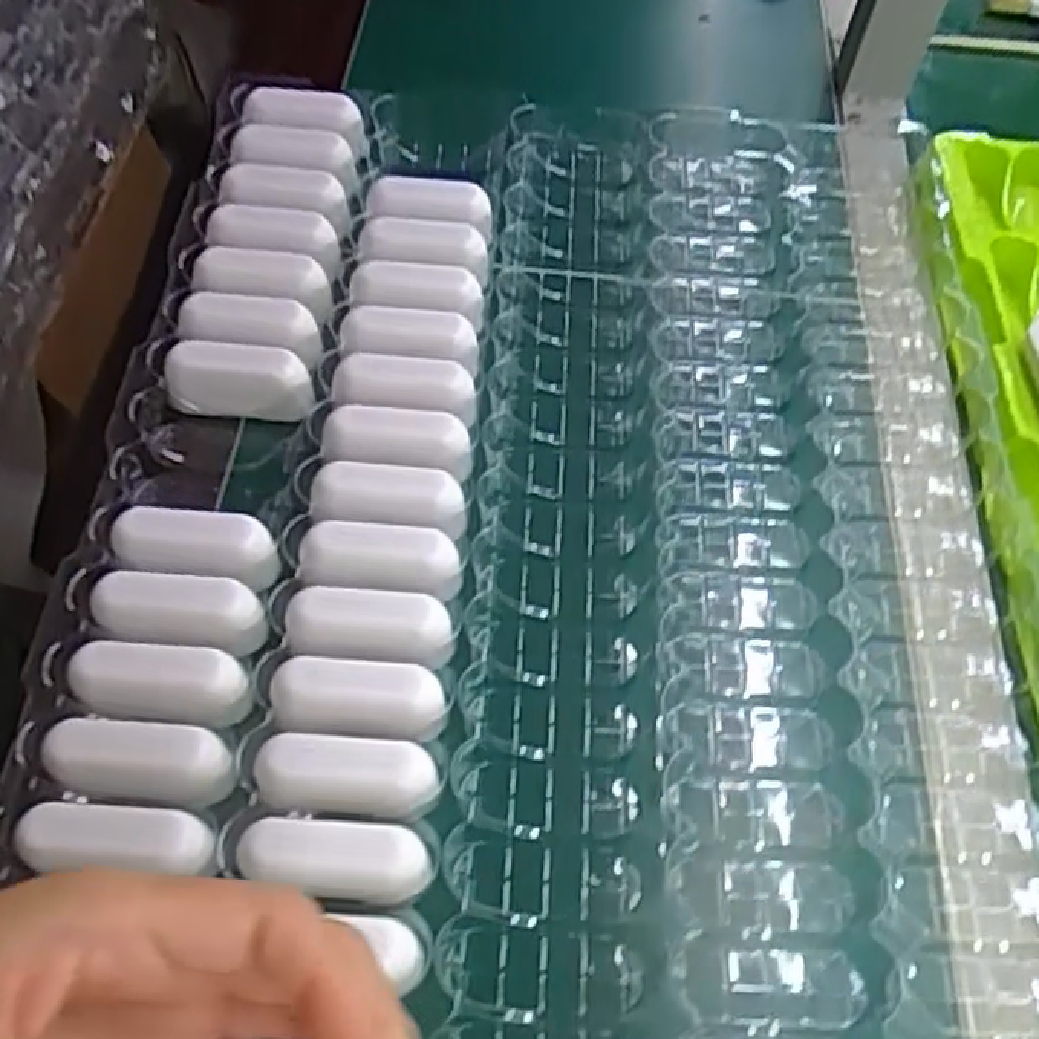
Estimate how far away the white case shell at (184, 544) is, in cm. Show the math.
Edge pixels: (110, 530), (280, 560)
Real size ≈ 6.9 cm
Apparent size = √((280 - 110)² + (560 - 530)²) = 173 px
Focal length ≈ 940 px
Distance = focal length · real size / apparent size = 940 · 6.9 / 173 = 37.5 cm
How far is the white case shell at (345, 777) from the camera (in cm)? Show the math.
Edge pixels: (252, 771), (440, 785)
Real size ≈ 6.6 cm
Apparent size = √((440 - 252)² + (785 - 771)²) = 189 px
Distance = focal length · real size / apparent size = 940 · 6.6 / 189 = 32.8 cm
